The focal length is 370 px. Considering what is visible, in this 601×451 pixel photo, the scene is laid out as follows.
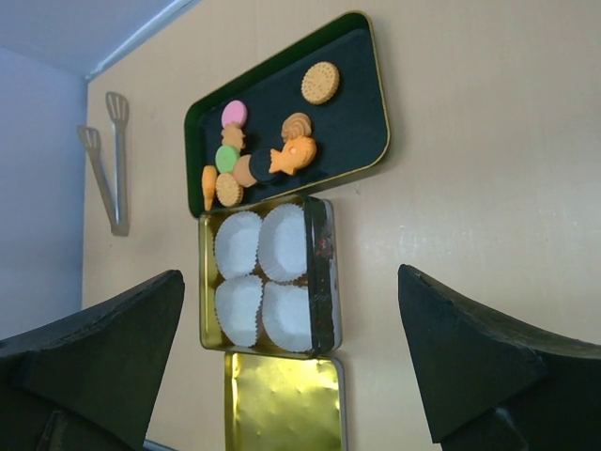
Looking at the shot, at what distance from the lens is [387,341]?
1.219 ft

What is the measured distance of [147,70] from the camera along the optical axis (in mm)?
679

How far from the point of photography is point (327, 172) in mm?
427

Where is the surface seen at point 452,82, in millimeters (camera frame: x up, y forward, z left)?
(141, 355, -145)

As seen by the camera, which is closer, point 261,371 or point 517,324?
point 517,324

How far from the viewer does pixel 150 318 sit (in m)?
0.12

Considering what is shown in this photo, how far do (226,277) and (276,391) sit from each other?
155 millimetres

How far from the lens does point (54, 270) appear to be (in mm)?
772

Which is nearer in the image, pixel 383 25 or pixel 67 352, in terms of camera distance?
pixel 67 352

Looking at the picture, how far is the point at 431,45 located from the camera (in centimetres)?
37.0

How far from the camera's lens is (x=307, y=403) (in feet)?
1.38

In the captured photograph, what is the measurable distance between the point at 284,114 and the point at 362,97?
0.11 meters

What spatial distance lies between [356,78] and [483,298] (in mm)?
266

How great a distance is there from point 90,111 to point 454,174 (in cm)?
78.7

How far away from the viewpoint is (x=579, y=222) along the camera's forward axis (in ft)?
0.94

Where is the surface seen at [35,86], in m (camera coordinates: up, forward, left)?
(0.303, 0.787, 0.573)

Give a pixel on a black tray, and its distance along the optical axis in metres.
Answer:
(352, 113), 0.414 metres

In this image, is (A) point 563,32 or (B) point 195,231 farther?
(B) point 195,231

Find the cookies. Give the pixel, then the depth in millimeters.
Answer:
[292, 155], 430 millimeters
